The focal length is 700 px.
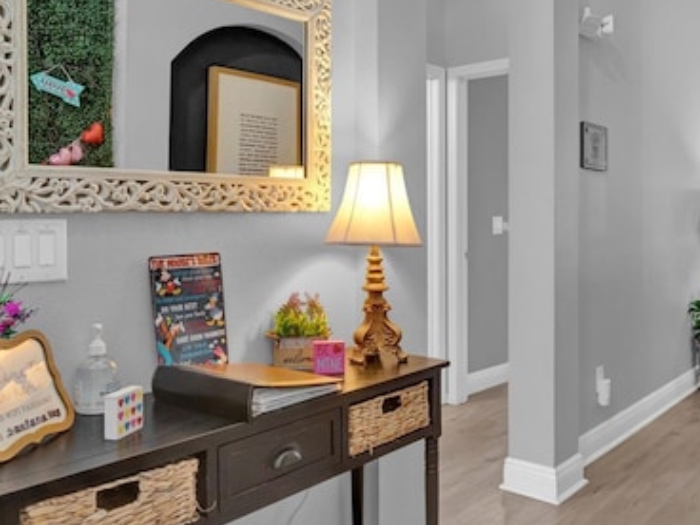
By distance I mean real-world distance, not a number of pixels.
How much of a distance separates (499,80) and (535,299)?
238 cm

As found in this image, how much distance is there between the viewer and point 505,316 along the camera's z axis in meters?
5.13

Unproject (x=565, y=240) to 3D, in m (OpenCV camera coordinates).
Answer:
(0.96, -0.10, 3.07)

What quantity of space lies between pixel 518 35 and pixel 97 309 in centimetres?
228

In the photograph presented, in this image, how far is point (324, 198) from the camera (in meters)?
2.01

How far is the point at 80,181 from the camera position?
149 cm

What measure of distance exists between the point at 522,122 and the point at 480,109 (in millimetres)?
1813

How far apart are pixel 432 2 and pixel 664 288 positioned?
237cm

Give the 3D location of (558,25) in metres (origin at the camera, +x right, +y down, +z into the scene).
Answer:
(0.91, -1.03, 2.96)

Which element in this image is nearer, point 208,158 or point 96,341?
point 96,341

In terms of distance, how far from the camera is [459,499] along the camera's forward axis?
10.2ft

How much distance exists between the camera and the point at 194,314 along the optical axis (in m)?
1.72

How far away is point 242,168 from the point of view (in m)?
1.80

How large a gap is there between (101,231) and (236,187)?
14.4 inches

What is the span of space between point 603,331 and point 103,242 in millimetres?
2778

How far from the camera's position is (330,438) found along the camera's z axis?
1602mm

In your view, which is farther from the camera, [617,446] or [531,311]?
[617,446]

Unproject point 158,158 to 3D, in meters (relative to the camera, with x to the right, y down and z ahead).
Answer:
(-0.44, -0.24, 1.63)

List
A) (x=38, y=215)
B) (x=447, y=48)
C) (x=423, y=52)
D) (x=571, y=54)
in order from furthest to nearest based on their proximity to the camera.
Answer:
1. (x=447, y=48)
2. (x=571, y=54)
3. (x=423, y=52)
4. (x=38, y=215)

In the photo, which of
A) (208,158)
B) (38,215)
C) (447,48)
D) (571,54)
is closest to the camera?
(38,215)

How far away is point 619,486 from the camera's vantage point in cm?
319

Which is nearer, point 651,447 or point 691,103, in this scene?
point 651,447

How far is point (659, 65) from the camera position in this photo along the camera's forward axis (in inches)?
163
